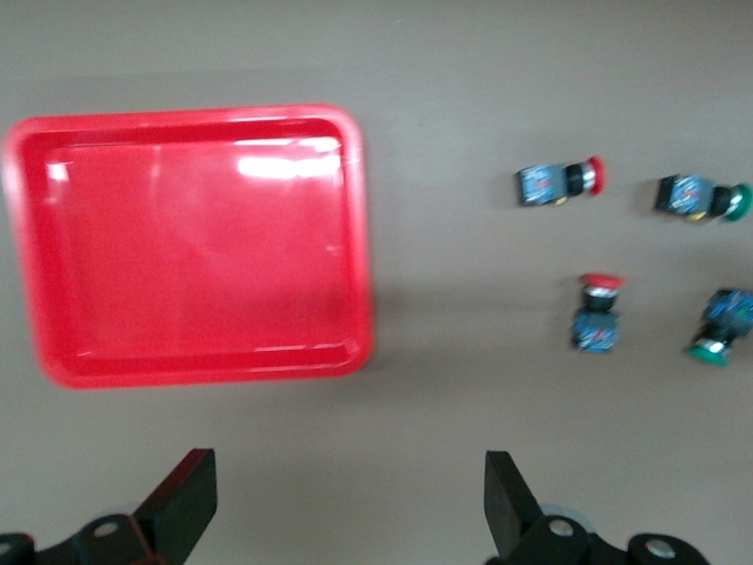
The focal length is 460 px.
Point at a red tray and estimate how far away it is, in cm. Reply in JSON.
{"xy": [192, 241], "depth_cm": 46.4}
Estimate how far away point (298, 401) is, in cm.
49.2
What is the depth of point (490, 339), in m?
0.487
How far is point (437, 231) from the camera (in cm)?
46.8
